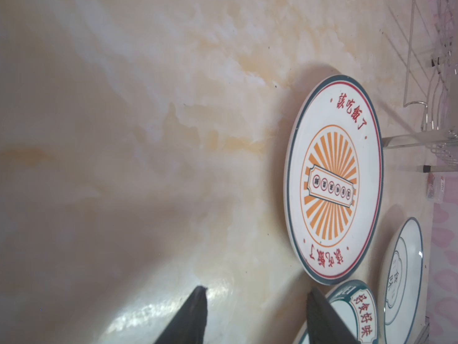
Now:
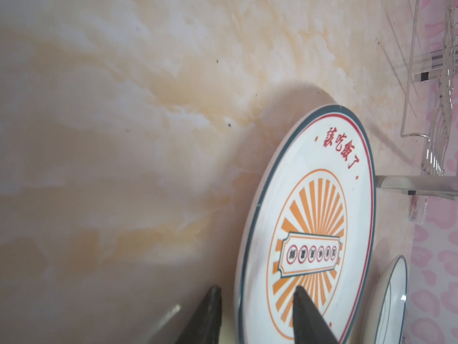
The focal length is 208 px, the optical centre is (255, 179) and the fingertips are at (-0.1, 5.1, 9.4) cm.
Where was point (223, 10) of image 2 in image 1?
[271, 17]
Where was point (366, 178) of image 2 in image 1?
[373, 138]
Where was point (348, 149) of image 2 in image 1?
[357, 113]
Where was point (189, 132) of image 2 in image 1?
[255, 87]
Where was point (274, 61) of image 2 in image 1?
[301, 48]
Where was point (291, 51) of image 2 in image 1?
[312, 41]
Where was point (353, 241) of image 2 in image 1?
[364, 190]
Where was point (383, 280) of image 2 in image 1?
[396, 234]
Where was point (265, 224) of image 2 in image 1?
[298, 152]
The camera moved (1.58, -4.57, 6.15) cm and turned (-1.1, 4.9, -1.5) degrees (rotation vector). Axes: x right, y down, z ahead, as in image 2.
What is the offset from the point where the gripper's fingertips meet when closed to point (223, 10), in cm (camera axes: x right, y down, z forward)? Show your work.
Match in image 1: (271, 17)
Lens distortion: small
With the camera's turn undone = (271, 17) rotated by (1.1, -4.9, 1.5) degrees = (258, 11)
Shift in x = 258 - 223 = 35 px
Pixels from centre = 258 - 255 = 3 px
Depth = (focal length × move right - pixels from centre × move ahead) / shift = (208 × 1.58 - 3 × 6.15) / 35 = (328.64 - 18.45) / 35 = 310.19 / 35 = 8.9 cm
Right of the camera ≈ -1.4 cm
Down from the camera ≈ -6.8 cm
From the fingertips = (right, down, depth) - fingertips = (-1.4, -6.8, 8.9) - (-0.1, 5.1, 9.4) = (-1.3, -11.9, -0.5) cm
Between the fingers? no
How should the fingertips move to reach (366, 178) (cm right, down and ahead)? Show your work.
Match in image 1: (373, 138)
Lens distortion: small, but non-square pixels can throw off triangulation
Estimated depth ≈ 19.6 cm
Right of the camera = (x - centre x) × depth / focal length = (366 - 255) × 19.6 / 208 = 10.5 cm
Down from the camera = (y - centre y) × depth / focal length = (178 - 179) × 19.6 / 208 = -0.1 cm
From the fingertips = (right, down, depth) - fingertips = (10.5, -0.1, 19.6) - (-0.1, 5.1, 9.4) = (10.6, -5.2, 10.2) cm
Between the fingers? no
